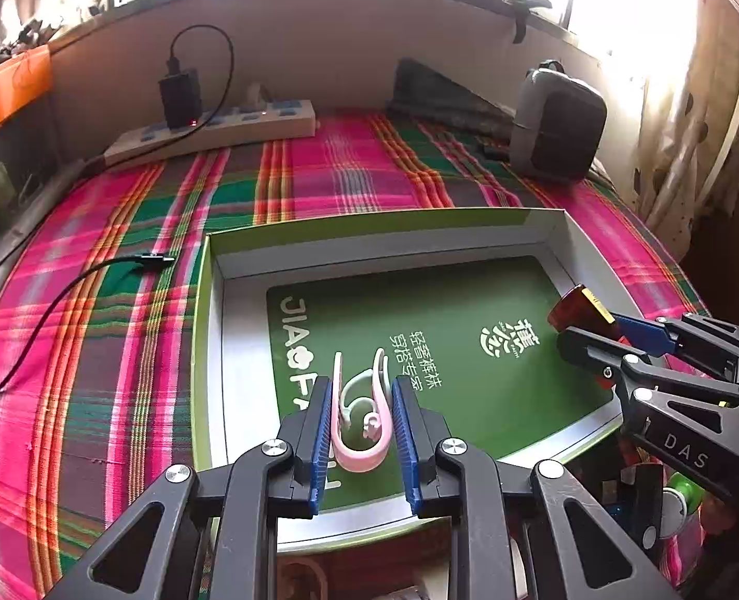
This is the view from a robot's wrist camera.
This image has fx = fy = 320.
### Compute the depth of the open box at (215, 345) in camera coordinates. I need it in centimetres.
It's 13.8 centimetres away.

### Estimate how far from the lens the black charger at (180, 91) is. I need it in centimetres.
24.9 centimetres or so.

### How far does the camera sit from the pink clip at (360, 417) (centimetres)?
It's 11.8 centimetres away.

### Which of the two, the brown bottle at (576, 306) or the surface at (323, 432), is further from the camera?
Looks like the brown bottle at (576, 306).

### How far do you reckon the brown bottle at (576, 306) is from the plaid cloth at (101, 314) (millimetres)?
Just about 282 millimetres.

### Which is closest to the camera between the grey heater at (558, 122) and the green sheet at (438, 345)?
The green sheet is nearer the lens.

